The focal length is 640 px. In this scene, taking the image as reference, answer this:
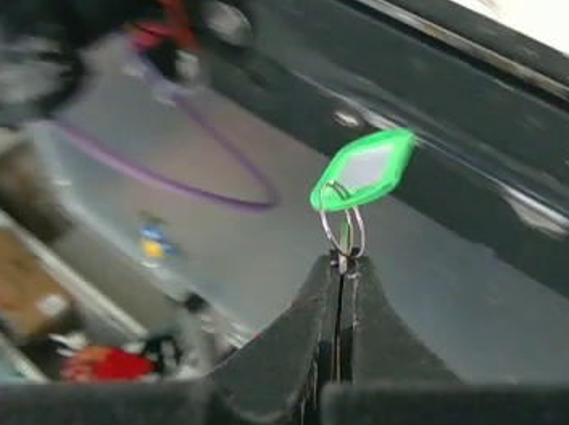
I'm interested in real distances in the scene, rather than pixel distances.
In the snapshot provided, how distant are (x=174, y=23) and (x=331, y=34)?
140 millimetres

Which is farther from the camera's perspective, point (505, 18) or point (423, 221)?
point (423, 221)

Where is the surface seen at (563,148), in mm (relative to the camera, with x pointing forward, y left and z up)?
(301, -139, 32)

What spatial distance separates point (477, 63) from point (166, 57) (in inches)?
10.72

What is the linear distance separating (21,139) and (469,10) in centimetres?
260.0

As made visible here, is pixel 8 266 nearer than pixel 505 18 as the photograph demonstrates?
No

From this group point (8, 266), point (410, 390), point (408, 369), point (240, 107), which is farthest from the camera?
point (8, 266)

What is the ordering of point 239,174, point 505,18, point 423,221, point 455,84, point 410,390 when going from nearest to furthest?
point 410,390
point 505,18
point 455,84
point 423,221
point 239,174

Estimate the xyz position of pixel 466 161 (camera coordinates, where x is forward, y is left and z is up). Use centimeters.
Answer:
(35.0, -10.4, 2.9)

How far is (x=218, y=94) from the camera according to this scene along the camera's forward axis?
487mm

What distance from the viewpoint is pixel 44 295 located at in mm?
2265

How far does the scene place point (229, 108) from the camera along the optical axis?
48.9 cm

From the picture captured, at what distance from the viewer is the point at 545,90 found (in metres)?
0.290

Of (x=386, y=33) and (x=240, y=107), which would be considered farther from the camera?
(x=240, y=107)

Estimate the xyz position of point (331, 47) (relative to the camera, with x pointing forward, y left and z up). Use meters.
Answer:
(0.371, -0.028, 0.098)

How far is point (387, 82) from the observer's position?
0.357 m

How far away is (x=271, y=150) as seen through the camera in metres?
0.488

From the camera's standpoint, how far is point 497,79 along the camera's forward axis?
0.999ft

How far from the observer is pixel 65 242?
2.781m

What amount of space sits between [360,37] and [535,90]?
0.106 meters

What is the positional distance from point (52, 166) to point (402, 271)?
591 millimetres

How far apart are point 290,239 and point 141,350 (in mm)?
1591

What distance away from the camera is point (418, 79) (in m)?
0.340
